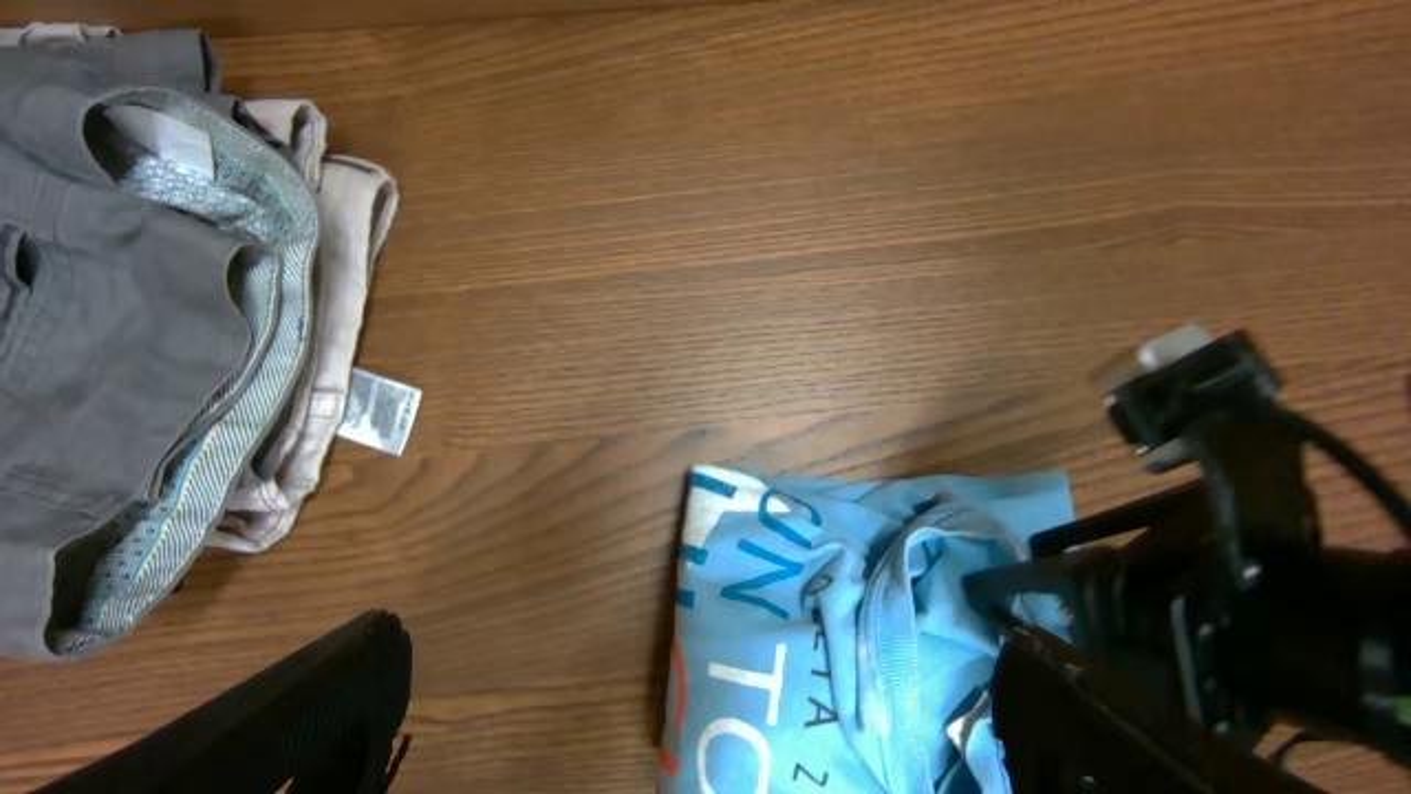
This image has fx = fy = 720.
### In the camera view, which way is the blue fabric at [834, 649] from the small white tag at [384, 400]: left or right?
Right.

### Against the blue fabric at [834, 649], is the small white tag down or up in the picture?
Up.

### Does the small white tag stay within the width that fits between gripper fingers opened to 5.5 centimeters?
Yes.

